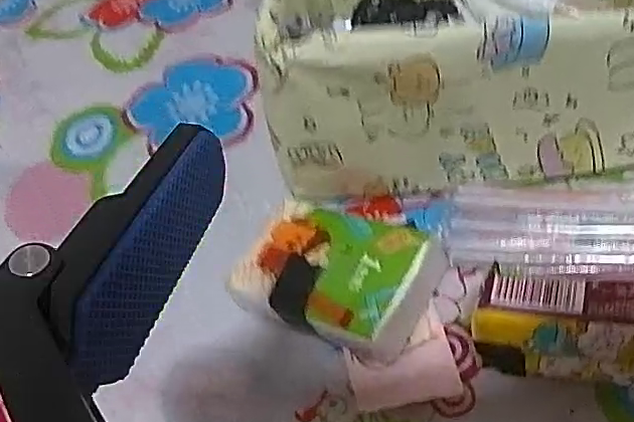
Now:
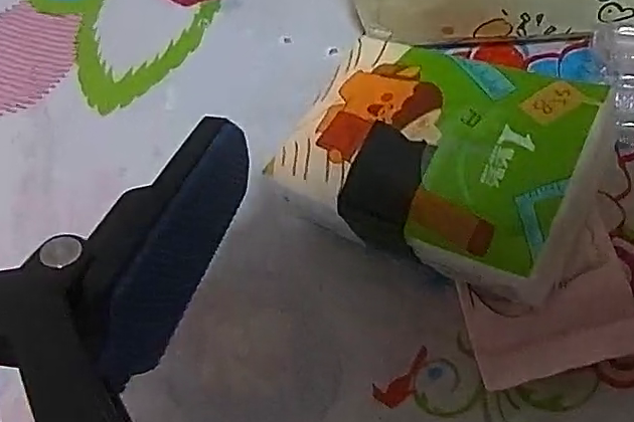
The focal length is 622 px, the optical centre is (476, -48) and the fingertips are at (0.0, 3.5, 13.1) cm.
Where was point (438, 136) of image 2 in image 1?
[326, 261]
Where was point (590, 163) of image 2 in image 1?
[416, 277]
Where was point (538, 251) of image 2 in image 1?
[377, 325]
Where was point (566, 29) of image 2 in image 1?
[426, 187]
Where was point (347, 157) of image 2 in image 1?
[274, 273]
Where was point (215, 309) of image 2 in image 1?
[197, 365]
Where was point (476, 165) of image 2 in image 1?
[346, 277]
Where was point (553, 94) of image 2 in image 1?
[396, 236]
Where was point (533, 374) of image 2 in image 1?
[386, 403]
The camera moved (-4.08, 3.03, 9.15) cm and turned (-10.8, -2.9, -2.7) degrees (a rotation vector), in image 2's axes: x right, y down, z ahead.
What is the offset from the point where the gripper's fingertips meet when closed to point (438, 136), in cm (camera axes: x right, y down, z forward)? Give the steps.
In image 1: (326, 261)
Lens distortion: too large to triangulate
Depth ≈ 13.6 cm
Right of the camera ≈ -0.9 cm
Down from the camera ≈ 4.2 cm
Offset = (right, down, depth) − fingertips = (-0.9, 4.2, 13.6) − (0.0, 3.5, 13.1) = (-0.9, 0.7, 0.5) cm
Between the fingers? yes
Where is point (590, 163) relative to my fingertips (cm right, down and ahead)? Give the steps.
In image 1: (416, 277)
Lens distortion: too large to triangulate
Depth ≈ 13.0 cm
Right of the camera ≈ 2.5 cm
Down from the camera ≈ 4.6 cm
Offset = (right, down, depth) − fingertips = (2.5, 4.6, 13.0) − (0.0, 3.5, 13.1) = (2.5, 1.1, -0.1) cm
Between the fingers? maybe
